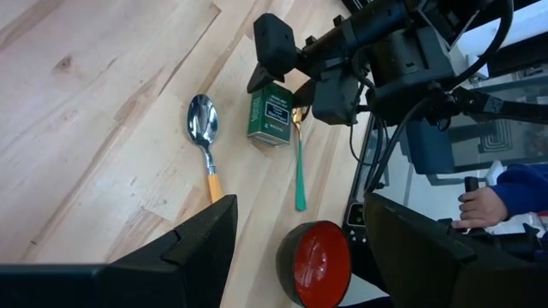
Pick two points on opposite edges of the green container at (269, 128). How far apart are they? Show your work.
Actual span ~ 6.0 cm
Opposite edges: (250, 112), (290, 117)
Span in the image = sqrt((290 - 250)**2 + (117 - 112)**2) = 40 px
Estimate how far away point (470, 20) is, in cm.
25.9
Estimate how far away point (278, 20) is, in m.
0.297
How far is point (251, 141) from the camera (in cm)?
39.3
